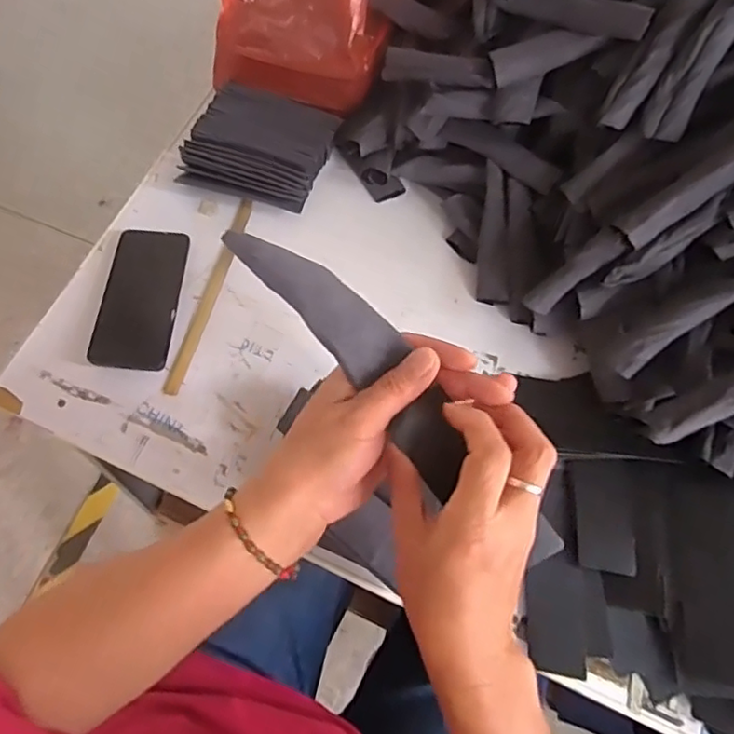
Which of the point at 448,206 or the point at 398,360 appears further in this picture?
the point at 448,206

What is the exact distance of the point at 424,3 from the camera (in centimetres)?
70.8

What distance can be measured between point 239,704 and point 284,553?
18.1 cm

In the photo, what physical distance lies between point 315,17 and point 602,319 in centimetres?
44.1

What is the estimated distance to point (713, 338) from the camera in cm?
56.5

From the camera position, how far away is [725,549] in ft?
1.84

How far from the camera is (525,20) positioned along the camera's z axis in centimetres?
58.9

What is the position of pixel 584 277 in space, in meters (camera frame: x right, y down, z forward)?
(0.197, -0.088, 0.583)

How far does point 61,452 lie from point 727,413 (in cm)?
126.2

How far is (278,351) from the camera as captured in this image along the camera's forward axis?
0.61m

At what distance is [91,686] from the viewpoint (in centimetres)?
34.8

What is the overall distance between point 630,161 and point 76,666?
0.59 metres

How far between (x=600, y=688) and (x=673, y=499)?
16.8 centimetres

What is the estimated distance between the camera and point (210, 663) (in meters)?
0.53

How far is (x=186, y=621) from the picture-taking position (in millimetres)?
357

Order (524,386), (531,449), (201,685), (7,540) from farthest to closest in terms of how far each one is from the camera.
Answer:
1. (7,540)
2. (524,386)
3. (201,685)
4. (531,449)

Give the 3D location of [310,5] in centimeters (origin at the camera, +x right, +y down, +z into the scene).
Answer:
(-6.4, -40.4, 62.0)

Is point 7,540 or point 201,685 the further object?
point 7,540

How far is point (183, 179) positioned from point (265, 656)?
1.663 ft

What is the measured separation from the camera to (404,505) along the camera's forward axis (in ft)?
1.18

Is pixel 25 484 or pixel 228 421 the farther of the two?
pixel 25 484

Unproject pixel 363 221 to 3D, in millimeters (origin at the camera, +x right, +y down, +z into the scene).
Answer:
(-8, -174, 690)

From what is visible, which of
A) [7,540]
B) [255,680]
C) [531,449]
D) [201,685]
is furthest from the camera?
[7,540]
